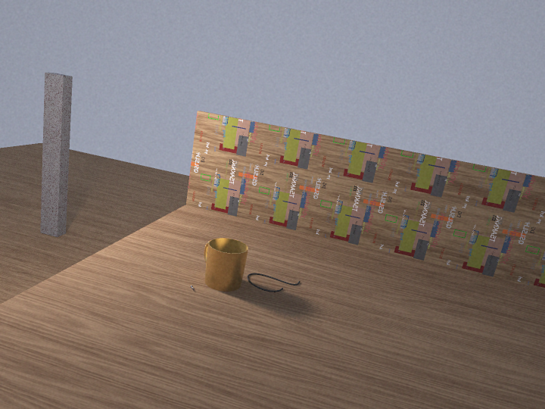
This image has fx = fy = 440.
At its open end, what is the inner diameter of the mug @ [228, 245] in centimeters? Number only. 9.6
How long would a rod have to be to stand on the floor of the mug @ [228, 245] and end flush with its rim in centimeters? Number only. 9.9
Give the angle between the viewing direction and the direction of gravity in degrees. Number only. 75
